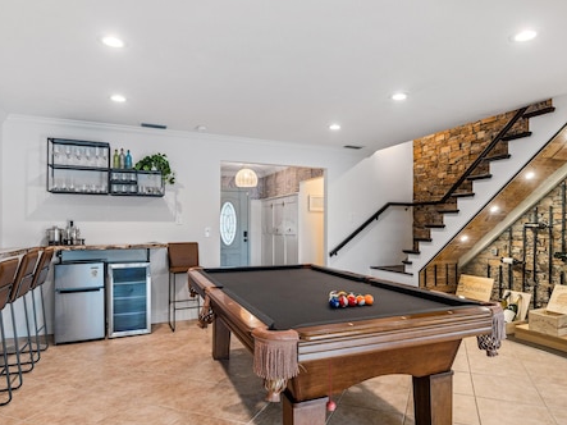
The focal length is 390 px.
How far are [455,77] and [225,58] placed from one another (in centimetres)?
185

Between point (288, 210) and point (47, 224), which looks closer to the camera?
point (47, 224)

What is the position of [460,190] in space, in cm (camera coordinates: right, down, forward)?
(257, -32, 545)

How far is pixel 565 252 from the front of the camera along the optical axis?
169 inches

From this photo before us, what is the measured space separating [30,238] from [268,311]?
3.91 meters

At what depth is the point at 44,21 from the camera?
8.21 feet

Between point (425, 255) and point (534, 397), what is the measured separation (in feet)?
8.58

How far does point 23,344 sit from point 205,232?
92.7 inches

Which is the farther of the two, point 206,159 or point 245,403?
point 206,159

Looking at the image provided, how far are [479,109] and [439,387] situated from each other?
307 centimetres

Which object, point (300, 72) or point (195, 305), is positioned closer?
point (300, 72)

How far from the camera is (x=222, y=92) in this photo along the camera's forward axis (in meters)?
3.70

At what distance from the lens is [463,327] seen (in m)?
1.78

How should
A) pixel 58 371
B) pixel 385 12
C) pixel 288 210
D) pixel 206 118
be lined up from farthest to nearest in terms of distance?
pixel 288 210 > pixel 206 118 > pixel 58 371 > pixel 385 12

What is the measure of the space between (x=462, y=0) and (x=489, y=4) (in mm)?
161

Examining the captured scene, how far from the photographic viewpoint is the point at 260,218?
9339mm

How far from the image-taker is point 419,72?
3080 mm

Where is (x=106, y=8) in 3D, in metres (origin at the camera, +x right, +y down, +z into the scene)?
(-0.99, -1.15, 2.32)

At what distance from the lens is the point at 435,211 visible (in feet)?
20.1

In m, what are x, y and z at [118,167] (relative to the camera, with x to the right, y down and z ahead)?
(-1.98, -0.54, 4.86)

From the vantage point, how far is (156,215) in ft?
17.1

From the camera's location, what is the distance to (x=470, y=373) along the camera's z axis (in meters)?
3.24

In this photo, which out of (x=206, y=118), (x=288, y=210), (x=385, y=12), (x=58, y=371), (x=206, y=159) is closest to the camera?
(x=385, y=12)
